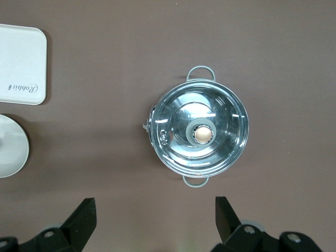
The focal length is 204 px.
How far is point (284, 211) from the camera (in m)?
0.665
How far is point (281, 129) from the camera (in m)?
0.629
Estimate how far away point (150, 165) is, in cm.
64.1
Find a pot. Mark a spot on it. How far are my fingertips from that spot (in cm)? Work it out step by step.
Where the fingertips would meet: pixel (156, 200), depth ~ 16.4 cm
Pot: pixel (199, 134), depth ~ 45.1 cm
Ahead = object depth - fingertip depth = 45.1 - 16.4 = 28.7 cm
Right of the fingertips ~ 7.8 cm
Down from the fingertips ~ -4.4 cm
Straight-line distance = sqrt(ahead**2 + right**2 + down**2) = sqrt(28.7**2 + 7.8**2 + (-4.4)**2) = 30.1 cm
